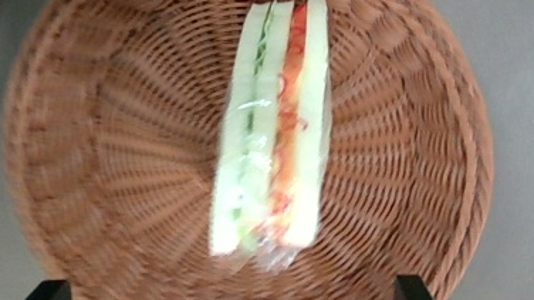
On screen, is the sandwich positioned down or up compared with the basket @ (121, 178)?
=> up
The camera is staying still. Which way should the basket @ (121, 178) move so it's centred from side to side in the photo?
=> right
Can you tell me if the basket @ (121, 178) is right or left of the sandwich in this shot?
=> left
